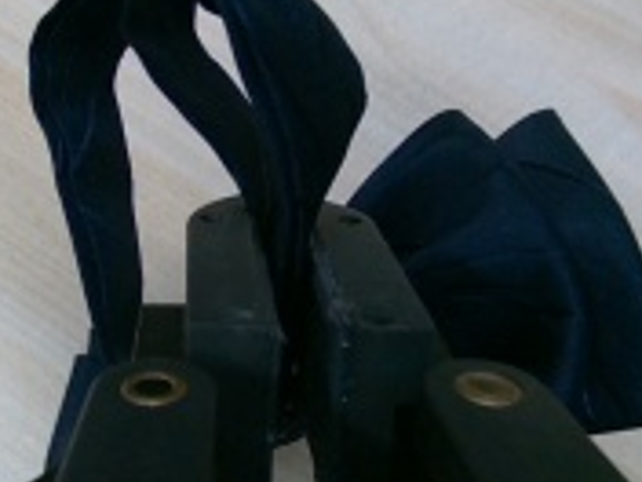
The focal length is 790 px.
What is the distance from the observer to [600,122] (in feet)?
0.613

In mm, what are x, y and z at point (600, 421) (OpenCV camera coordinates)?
(38, 25, 119)

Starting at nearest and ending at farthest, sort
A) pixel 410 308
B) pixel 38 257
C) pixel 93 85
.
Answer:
pixel 410 308 → pixel 93 85 → pixel 38 257

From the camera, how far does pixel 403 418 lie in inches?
3.18

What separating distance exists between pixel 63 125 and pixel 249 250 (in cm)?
4.0

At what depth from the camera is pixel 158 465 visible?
0.062 m

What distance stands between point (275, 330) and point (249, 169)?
3.2 cm

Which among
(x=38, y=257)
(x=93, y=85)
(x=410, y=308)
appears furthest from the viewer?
(x=38, y=257)

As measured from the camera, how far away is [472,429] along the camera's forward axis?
7.0 centimetres

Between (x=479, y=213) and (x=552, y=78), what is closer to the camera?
(x=479, y=213)

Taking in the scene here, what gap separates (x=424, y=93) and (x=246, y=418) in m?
0.122

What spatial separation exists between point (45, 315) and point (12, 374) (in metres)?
0.015

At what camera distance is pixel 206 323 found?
80 mm

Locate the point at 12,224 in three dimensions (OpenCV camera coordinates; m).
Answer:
(-0.072, -0.004, 0.176)

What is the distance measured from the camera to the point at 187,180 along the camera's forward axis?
180 millimetres

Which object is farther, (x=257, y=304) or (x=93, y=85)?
(x=93, y=85)

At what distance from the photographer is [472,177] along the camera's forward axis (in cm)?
12.3

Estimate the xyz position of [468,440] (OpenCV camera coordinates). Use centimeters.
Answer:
(1.2, 1.6, 6.9)

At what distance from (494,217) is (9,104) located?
0.395 feet

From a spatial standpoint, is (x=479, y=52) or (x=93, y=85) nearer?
(x=93, y=85)

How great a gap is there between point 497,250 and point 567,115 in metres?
0.083

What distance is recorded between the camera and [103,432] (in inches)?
2.57

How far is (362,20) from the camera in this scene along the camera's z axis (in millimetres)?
188
